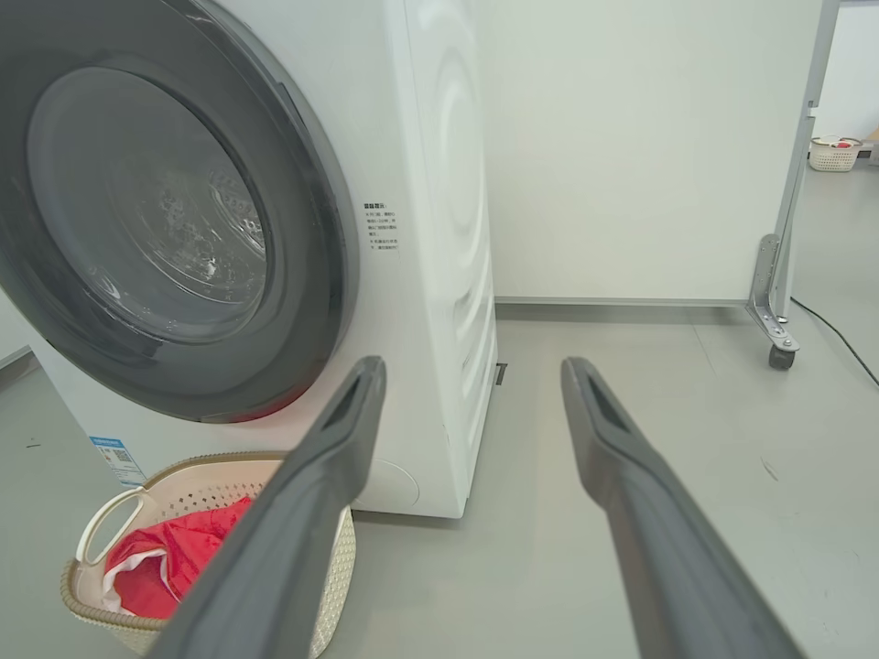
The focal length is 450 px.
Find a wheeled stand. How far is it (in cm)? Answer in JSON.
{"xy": [759, 307], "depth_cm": 110.4}
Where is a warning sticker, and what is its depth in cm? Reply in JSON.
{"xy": [124, 468], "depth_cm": 79.4}
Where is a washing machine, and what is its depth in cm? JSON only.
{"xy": [124, 134], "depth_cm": 44.9}
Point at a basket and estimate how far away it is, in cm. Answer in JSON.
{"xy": [201, 483], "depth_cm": 68.1}
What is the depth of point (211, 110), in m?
0.388
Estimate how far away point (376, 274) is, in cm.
49.9
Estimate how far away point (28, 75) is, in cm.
38.5
